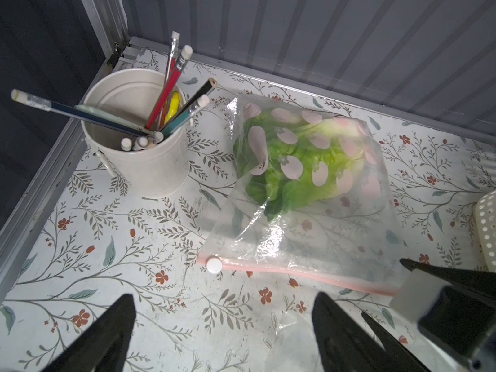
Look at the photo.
How far would my fingertips travel in a straight line to get to the pencil cup at column 155, row 169?
15.4 cm
What's the remaining forward stroke to the bagged cabbage at column 296, row 157?
14.6 cm
In this wrist-cam shot, is the bagged cabbage at column 296, row 157 right of the fingers?
yes
Find the gripper-frame vertical offset from the pointing axis to the bagged cabbage at column 296, row 157.
1.4 cm up
